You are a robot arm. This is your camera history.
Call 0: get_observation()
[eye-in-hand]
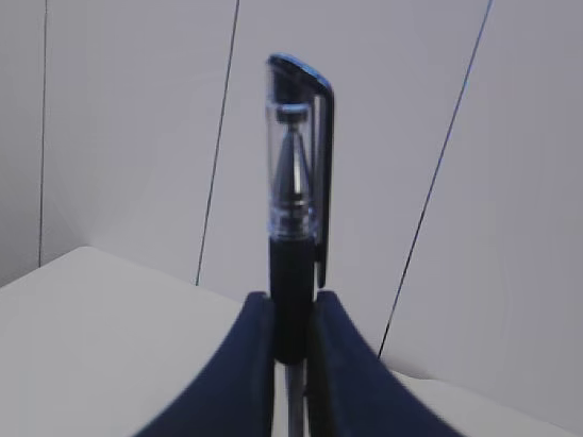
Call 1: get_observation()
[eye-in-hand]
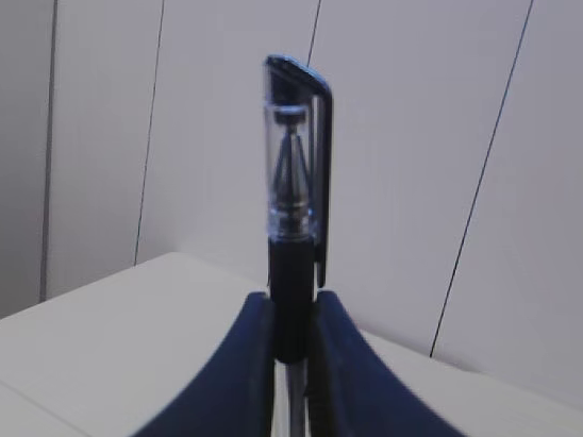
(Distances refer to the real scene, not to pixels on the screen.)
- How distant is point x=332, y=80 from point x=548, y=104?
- Roughly 15.9 in in a straight line.
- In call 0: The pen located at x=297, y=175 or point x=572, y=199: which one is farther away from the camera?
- Point x=572, y=199 is further away.
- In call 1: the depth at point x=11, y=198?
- 57.6 in from the camera.
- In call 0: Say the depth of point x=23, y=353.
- Approximately 33.8 in.
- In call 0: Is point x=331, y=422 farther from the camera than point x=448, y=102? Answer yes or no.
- no
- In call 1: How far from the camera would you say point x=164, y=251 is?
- Approximately 56.0 in.
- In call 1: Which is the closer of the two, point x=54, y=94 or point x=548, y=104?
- Closer: point x=548, y=104
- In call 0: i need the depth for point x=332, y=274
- Its depth is about 38.5 in.
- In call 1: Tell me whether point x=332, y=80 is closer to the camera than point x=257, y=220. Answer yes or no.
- yes
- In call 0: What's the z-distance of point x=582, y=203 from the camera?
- It's about 30.5 in away.
